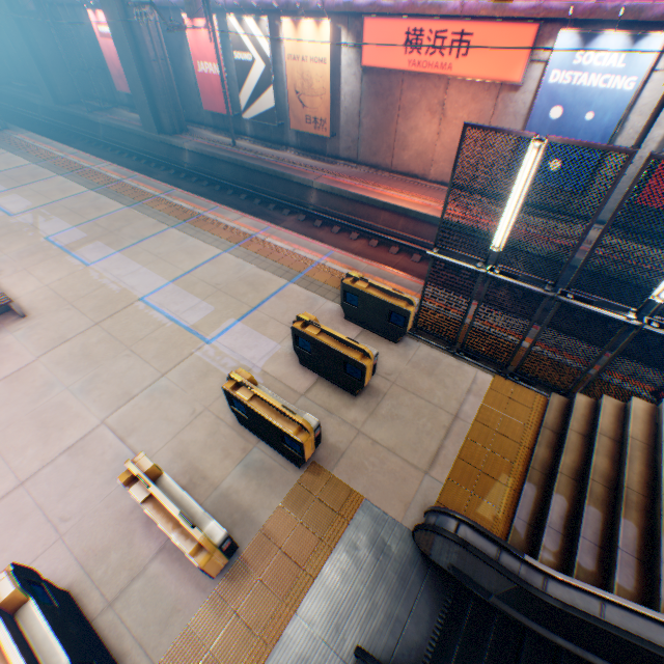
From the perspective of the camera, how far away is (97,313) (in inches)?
371

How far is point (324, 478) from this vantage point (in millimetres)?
6207

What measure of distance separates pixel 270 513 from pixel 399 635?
258 centimetres

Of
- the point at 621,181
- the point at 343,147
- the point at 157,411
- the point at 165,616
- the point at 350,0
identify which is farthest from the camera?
the point at 343,147

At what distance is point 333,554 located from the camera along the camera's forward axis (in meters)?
5.37

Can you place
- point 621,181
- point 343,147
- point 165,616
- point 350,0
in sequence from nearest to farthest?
point 165,616 < point 621,181 < point 350,0 < point 343,147

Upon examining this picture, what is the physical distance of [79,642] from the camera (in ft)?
13.5

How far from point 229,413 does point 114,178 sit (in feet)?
51.2

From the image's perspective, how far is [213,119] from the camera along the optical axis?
21.6m

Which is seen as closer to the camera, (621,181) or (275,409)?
(275,409)

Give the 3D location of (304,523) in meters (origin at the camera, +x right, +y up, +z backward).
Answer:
(-0.47, -3.27, -5.68)

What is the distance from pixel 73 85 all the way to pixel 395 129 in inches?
1127

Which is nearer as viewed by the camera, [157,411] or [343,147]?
[157,411]

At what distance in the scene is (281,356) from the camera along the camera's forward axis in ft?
27.3

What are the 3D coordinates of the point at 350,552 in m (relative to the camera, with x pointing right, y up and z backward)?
(0.29, -3.58, -5.39)

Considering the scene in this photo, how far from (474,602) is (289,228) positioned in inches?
565

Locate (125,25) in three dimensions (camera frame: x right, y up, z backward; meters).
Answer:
(-11.15, 16.52, -17.89)

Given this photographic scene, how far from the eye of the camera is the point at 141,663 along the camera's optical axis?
177 inches

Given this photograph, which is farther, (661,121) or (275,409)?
(661,121)

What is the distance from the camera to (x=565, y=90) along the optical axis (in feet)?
35.7

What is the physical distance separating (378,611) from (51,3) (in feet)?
131

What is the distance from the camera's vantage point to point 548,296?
6.20 metres

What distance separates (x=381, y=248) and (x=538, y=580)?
40.0ft
